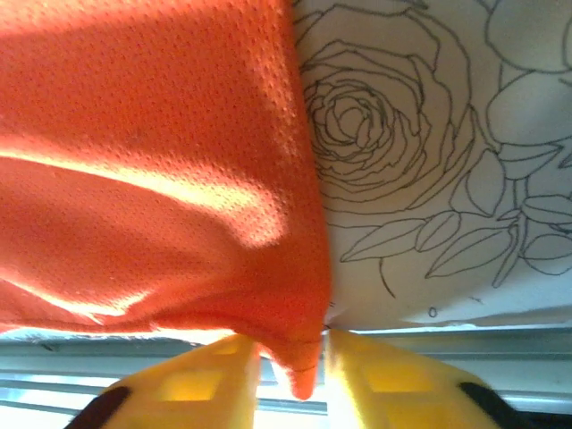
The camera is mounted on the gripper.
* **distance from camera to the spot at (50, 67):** 6.0 centimetres
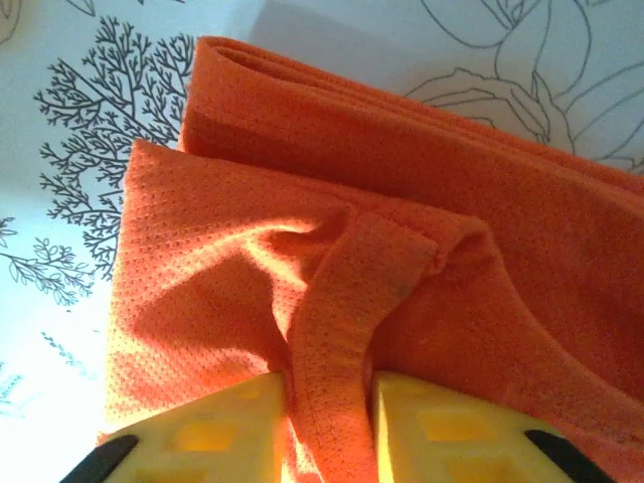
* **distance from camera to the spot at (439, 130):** 6.7 centimetres
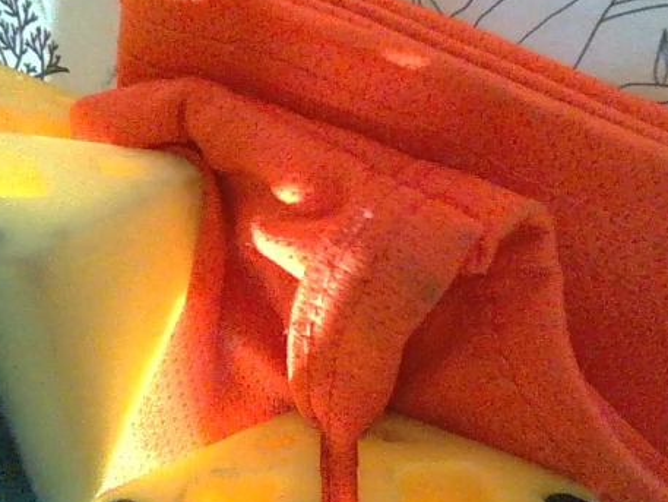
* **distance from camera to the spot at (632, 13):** 6.2 centimetres
